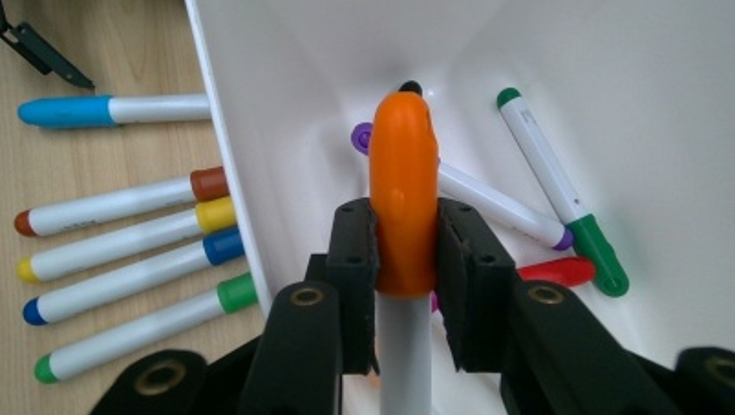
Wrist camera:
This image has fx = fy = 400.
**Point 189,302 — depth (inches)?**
roughly 7.8 inches

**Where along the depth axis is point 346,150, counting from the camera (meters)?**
roughly 0.233 meters

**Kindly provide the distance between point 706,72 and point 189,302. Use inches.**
roughly 9.8 inches

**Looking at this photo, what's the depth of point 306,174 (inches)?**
roughly 8.9 inches

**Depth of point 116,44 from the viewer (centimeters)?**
roughly 24.3 centimeters

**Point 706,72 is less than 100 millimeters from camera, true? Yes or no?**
no

